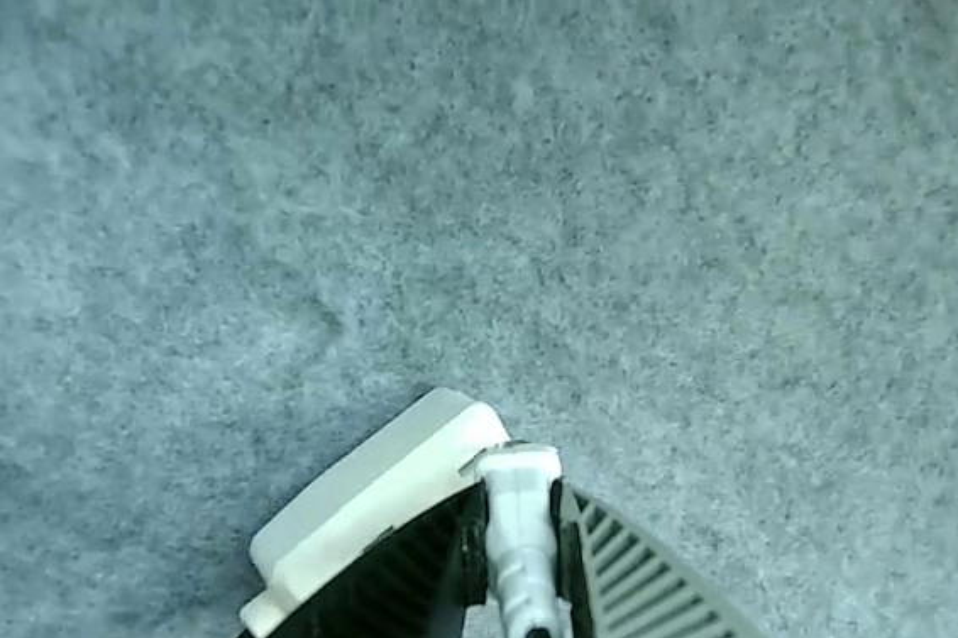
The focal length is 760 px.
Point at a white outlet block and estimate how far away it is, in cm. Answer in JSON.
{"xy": [364, 505], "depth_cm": 13.3}
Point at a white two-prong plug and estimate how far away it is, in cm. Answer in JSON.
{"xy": [523, 555], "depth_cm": 12.1}
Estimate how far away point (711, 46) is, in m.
0.142
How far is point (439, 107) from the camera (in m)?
0.131
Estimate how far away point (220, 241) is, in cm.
12.7
